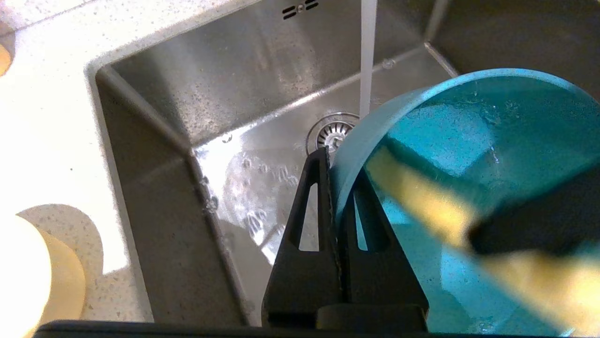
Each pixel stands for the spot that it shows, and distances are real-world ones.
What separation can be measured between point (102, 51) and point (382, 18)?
378 millimetres

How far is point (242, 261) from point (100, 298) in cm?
23.2

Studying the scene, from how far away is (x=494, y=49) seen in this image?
43.7cm

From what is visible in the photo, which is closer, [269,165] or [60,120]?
[60,120]

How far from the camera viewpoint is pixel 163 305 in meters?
0.254

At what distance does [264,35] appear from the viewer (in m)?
0.388

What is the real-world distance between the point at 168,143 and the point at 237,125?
0.120m

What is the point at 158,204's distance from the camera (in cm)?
33.2

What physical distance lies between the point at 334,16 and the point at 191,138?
0.938 feet

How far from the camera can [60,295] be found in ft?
0.634

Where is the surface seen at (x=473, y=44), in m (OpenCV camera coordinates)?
(0.267, -0.200, 0.468)

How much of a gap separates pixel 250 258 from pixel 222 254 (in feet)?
0.135

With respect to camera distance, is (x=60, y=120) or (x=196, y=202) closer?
(x=60, y=120)

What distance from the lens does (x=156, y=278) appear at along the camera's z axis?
26.3 cm

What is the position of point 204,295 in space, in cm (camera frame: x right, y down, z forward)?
(-10.8, 13.8, 33.8)

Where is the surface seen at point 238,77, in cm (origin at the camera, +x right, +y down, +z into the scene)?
(-8.8, -13.4, 42.7)

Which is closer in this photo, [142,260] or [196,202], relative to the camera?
[142,260]

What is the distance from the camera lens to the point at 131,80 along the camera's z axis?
0.356m

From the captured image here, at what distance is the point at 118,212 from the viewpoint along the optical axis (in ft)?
0.839

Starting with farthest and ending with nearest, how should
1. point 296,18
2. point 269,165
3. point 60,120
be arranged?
point 269,165 > point 296,18 > point 60,120

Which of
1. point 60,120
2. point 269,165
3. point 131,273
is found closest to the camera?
point 131,273

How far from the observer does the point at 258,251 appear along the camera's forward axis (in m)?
0.450

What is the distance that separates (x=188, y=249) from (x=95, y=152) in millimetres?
144
